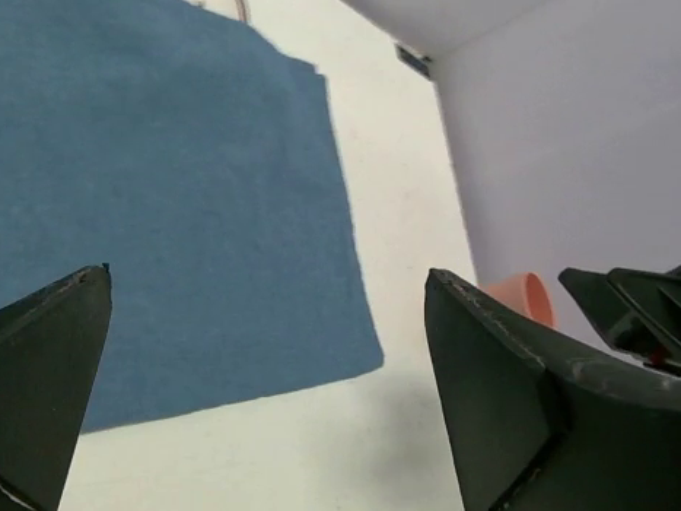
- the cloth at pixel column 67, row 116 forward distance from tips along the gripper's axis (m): 0.252
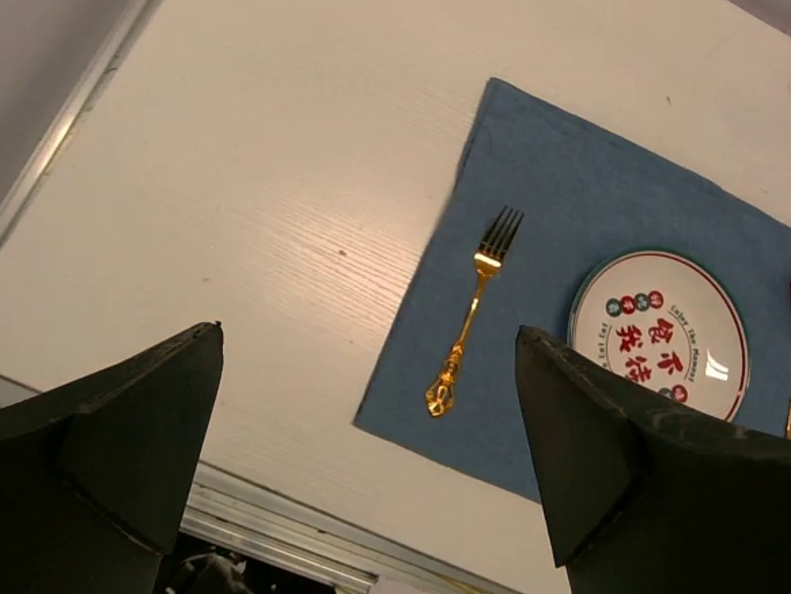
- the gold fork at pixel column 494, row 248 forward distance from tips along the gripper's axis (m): 0.263
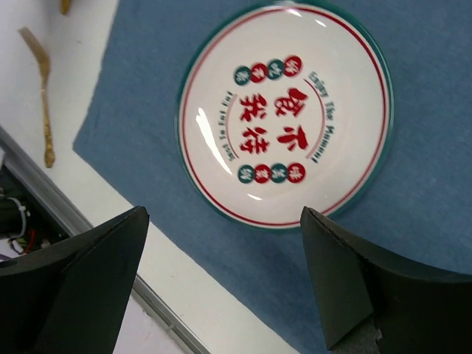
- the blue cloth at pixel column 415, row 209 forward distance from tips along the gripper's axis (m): 0.041
